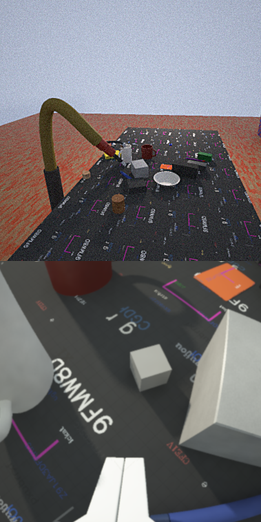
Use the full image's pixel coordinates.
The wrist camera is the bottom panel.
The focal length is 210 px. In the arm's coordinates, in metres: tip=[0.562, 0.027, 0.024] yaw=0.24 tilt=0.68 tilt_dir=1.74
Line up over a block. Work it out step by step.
Block: at (149, 367)
Going straight down, the gripper lands at: (126, 469)
Offset right in the image: about 0.015 m
Offset up in the image: about 0.070 m
Image right, in the arm's axes = (cos(yaw), sin(yaw)) = (cos(0.24), sin(0.24)) = (0.971, 0.238)
Image up, in the arm's axes = (-sin(yaw), cos(yaw)) = (-0.238, 0.971)
Move = offset right * image right + offset up * image up = 0.015 * (0.971, 0.238) + 0.070 * (-0.238, 0.971) = (-0.002, 0.072) m
Goal = tip + move = (0.562, 0.027) + (-0.002, 0.072) = (0.560, 0.099) m
Length of the move = sqrt((-0.002)^2 + 0.072^2) = 0.072 m
Lined up already (within 0.02 m)? 0.072 >= 0.02, so no
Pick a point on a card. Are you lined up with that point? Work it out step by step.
Card: at (224, 281)
Going straight down, the gripper lands at: (126, 469)
Offset right in the image: about 0.121 m
Offset up in the image: about 0.222 m
Image right, in the arm's axes = (cos(yaw), sin(yaw)) = (cos(0.24), sin(0.24)) = (0.971, 0.238)
Image up, in the arm's axes = (-sin(yaw), cos(yaw)) = (-0.238, 0.971)
Move = offset right * image right + offset up * image up = 0.121 * (0.971, 0.238) + 0.222 * (-0.238, 0.971) = (0.065, 0.244) m
Goal = tip + move = (0.562, 0.027) + (0.065, 0.244) = (0.627, 0.271) m
Length of the move = sqrt(0.065^2 + 0.244^2) = 0.253 m
Lined up (within 0.02 m)? 0.253 >= 0.02, so no
